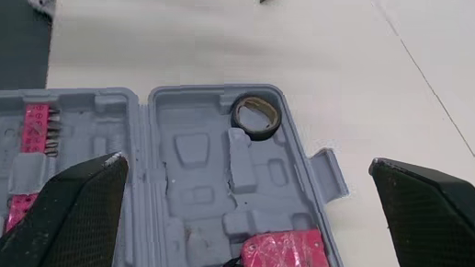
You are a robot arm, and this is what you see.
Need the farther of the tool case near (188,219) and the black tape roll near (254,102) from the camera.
the black tape roll
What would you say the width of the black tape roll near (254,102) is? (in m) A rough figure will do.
0.04m
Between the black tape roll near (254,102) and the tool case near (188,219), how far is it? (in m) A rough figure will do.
0.12m
